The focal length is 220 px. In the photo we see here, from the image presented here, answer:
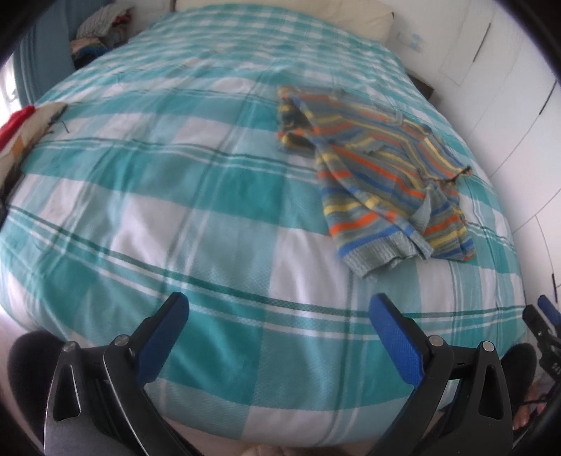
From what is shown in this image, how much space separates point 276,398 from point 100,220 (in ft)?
0.91

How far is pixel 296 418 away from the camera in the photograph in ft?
0.43

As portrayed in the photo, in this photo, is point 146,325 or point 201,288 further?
point 201,288

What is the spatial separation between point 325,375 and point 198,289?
13.8cm

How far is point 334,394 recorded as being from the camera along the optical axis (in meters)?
0.14

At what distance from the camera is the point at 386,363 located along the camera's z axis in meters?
0.16

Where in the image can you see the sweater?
[382,182]

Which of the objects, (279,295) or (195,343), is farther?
(279,295)

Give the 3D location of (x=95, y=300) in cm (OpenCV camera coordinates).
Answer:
(-18.5, 6.9, 15.5)

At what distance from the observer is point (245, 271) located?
200mm

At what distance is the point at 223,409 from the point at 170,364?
57 mm

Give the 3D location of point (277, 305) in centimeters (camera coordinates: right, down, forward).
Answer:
(0.0, 6.6, 18.7)

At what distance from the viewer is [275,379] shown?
0.490 feet

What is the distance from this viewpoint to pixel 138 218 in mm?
214

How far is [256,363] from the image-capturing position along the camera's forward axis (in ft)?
0.51

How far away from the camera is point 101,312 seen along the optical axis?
0.15 meters

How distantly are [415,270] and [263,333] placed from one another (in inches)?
7.54

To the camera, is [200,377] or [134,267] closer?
[200,377]
